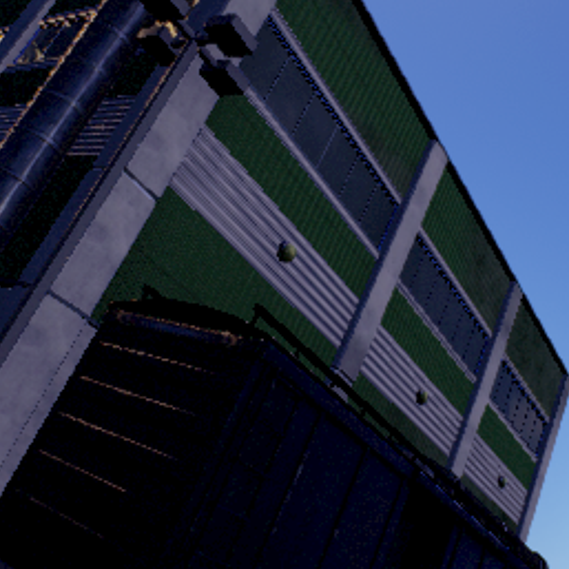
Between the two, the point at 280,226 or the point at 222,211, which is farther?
the point at 280,226

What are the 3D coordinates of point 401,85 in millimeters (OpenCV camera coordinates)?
(3198, -5416, 18870)

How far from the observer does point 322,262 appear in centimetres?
1723

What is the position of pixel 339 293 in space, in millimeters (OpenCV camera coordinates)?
(1437, 187, 17934)

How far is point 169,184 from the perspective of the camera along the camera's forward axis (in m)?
13.4

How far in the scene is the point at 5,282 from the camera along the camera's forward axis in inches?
482

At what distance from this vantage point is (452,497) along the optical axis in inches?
484

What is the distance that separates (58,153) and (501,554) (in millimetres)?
11498

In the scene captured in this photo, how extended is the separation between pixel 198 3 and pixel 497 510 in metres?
21.8

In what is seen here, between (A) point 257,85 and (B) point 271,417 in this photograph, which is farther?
(A) point 257,85

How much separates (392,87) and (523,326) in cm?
1281

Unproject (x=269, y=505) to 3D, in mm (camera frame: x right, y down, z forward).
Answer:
(-169, 2649, 8625)

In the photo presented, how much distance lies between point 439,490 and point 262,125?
8226 millimetres

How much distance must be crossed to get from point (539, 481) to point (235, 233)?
21.3 metres

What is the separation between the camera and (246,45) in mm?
11589

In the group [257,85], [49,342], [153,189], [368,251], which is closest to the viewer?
[49,342]

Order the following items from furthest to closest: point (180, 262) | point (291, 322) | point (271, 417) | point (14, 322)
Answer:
1. point (291, 322)
2. point (180, 262)
3. point (14, 322)
4. point (271, 417)

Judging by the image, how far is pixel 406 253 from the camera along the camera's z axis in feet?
64.8

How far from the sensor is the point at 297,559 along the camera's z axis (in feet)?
30.1

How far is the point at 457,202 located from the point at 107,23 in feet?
42.0

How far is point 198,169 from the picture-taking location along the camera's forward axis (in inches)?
548

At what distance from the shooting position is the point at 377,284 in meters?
18.8

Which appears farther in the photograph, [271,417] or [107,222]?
[107,222]
